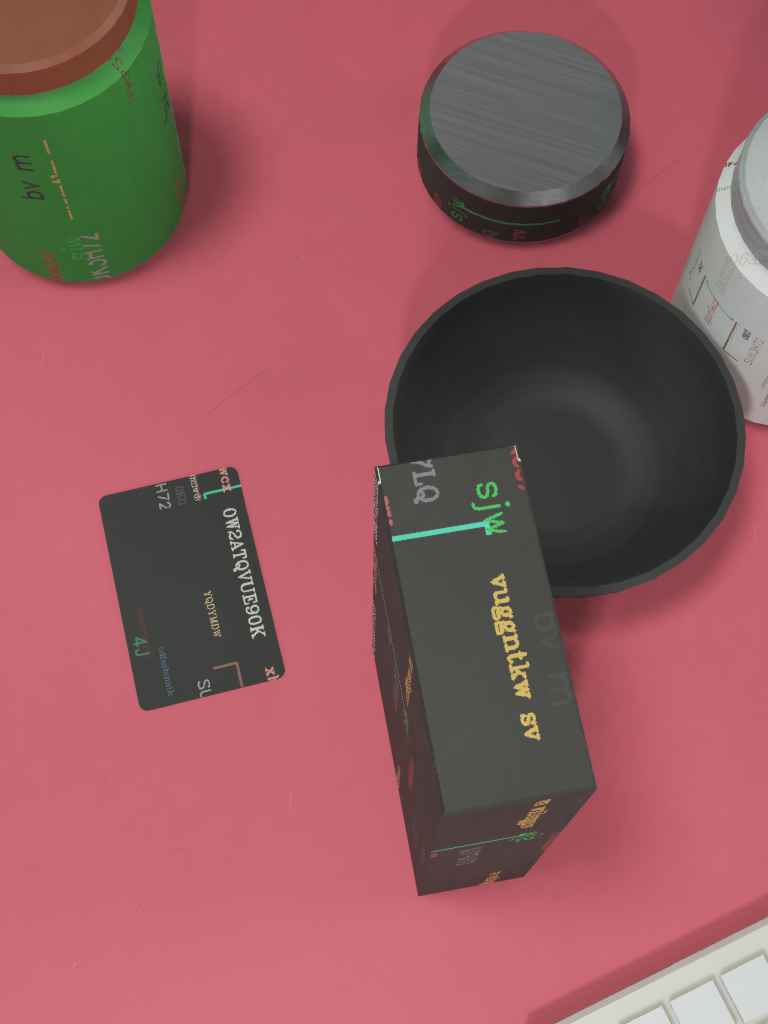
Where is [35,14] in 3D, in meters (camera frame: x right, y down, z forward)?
(-0.113, -0.162, 0.461)

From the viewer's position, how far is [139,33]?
0.48 metres

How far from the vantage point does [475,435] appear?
548 millimetres

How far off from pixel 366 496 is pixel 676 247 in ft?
0.55

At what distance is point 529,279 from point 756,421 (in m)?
0.10

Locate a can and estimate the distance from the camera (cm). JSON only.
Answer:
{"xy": [521, 136], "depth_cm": 56.2}

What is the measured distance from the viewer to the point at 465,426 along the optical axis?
0.55 meters

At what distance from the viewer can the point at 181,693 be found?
0.51m

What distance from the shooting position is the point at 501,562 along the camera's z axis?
0.35m

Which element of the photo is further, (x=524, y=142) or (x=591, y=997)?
(x=524, y=142)

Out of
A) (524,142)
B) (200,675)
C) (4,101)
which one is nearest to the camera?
(4,101)

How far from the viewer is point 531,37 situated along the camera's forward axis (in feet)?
1.90

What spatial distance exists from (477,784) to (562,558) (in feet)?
0.67

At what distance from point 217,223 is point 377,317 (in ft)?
0.26

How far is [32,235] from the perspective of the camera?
0.54 m

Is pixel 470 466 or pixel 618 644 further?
pixel 618 644

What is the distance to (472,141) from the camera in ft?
1.84

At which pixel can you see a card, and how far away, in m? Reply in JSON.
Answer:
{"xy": [190, 589], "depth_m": 0.528}

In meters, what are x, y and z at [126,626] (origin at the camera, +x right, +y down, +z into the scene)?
(-0.095, 0.042, 0.523)
